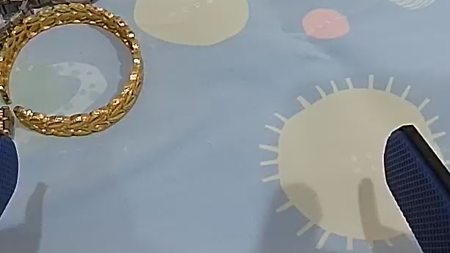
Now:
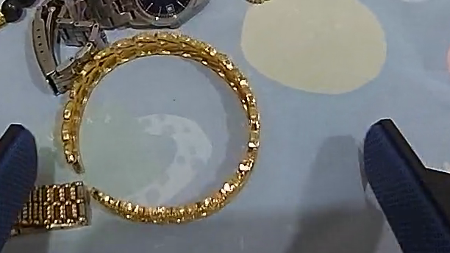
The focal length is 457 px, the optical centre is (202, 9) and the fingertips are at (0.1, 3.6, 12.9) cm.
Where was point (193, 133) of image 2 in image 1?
[93, 74]
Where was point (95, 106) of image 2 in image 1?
[23, 59]
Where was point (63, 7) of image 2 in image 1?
out of view
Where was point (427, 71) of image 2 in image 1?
[285, 32]
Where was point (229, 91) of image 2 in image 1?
[123, 46]
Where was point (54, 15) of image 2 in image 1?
out of view
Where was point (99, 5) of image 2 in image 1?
out of view
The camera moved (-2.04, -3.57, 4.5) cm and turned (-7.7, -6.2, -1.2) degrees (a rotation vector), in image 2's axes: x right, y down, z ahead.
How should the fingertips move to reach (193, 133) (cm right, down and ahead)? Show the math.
Match in image 1: (93, 74)
Lens distortion: small
Corrected for the turn = (93, 74) rotated by (7.7, 6.2, 1.2) degrees = (144, 10)
Disparity in y = 10 - 133 = -123 px
Pixels from centre = 10 - 9 = 1 px
Depth = (focal length * move down - pixels from centre * move ahead) / disparity = (457 * (-3.57) - 1 * 4.5) / (-123) = (-1631.49 - 4.5) / (-123) = -1635.99 / (-123) = 13.3 cm
Right of the camera = (x - centre x) * depth / focal length = (193 - 202) * 13.3 / 457 = -0.3 cm
Down from the camera = (y - centre y) * depth / focal length = (133 - 9) * 13.3 / 457 = 3.6 cm
Offset = (right, down, depth) - fingertips = (-0.3, 3.6, 13.3) - (0.1, 3.6, 12.9) = (-0.4, 0.0, 0.4) cm
If I closed now, would that point be between the fingertips? yes
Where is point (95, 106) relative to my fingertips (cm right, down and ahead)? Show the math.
Match in image 1: (23, 59)
Lens distortion: noticeable, but triangulation still works here
Corrected for the turn = (23, 59) rotated by (7.7, 6.2, 1.2) degrees = (78, -6)
Disparity in y = -6 - 106 = -112 px
Pixels from centre = -6 - 9 = -15 px
Depth = (focal length * move down - pixels from centre * move ahead) / disparity = (457 * (-3.57) - (-15) * 4.5) / (-112) = (-1631.49 - (-67.5)) / (-112) = -1563.99 / (-112) = 14.0 cm
Right of the camera = (x - centre x) * depth / focal length = (95 - 202) * 14.0 / 457 = -3.3 cm
Down from the camera = (y - centre y) * depth / focal length = (106 - 9) * 14.0 / 457 = 3.0 cm
Offset = (right, down, depth) - fingertips = (-3.3, 3.0, 14.0) - (0.1, 3.6, 12.9) = (-3.4, -0.6, 1.1) cm
If I closed now, would that point be between the fingertips? maybe
